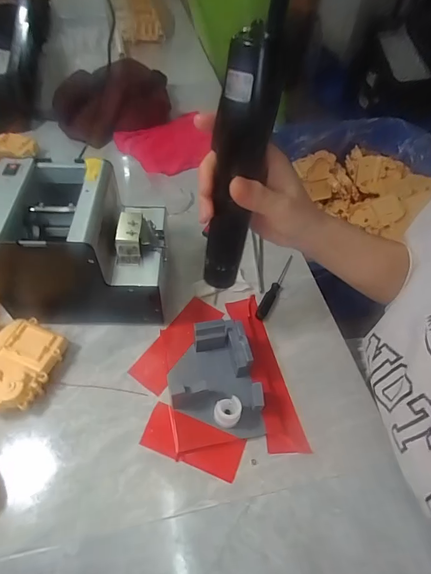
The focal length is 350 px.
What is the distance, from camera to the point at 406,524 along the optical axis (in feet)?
1.057

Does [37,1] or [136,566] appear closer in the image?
[136,566]

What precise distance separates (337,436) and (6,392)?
0.338 m

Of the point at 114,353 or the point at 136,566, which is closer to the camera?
the point at 136,566

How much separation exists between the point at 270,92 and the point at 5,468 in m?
0.401

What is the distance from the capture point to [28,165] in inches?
14.77

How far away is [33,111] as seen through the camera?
672 mm

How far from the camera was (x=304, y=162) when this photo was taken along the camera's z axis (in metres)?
0.865

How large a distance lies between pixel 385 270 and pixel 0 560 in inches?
17.54

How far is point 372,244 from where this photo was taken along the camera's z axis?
355 millimetres

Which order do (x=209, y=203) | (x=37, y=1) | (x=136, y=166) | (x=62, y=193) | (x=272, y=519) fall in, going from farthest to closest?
1. (x=37, y=1)
2. (x=136, y=166)
3. (x=62, y=193)
4. (x=272, y=519)
5. (x=209, y=203)

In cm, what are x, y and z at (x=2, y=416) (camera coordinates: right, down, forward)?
(-22.4, 13.7, 35.7)

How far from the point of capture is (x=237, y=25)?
112.0cm

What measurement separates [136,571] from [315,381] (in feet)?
0.822

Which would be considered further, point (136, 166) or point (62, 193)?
point (136, 166)

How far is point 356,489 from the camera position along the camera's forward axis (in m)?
0.338

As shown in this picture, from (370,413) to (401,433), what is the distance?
2.81 inches

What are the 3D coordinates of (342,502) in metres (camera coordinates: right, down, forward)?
(0.119, 0.205, 0.332)

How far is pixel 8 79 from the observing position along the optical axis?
61.3 centimetres

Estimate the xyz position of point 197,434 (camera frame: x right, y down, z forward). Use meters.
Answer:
(-0.019, 0.150, 0.353)

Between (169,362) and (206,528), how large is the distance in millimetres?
167

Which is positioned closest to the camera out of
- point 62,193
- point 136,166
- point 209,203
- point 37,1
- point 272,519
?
point 209,203

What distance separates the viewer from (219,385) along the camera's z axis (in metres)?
0.380
